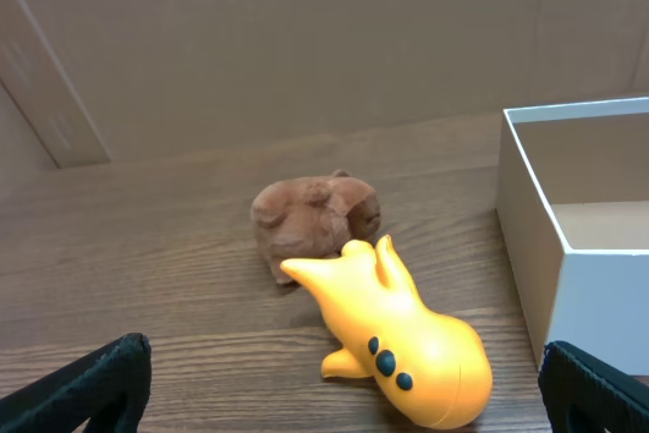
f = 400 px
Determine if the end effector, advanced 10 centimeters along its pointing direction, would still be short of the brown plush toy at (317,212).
Yep
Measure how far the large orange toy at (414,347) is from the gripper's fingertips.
11.9 centimeters
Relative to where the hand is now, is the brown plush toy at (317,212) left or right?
Left
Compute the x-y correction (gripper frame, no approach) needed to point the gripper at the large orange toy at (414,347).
Right by 3.4 centimeters and down by 7.9 centimeters
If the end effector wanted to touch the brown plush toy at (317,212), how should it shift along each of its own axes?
Left by 2.7 centimeters, down by 7.0 centimeters and forward by 22.3 centimeters
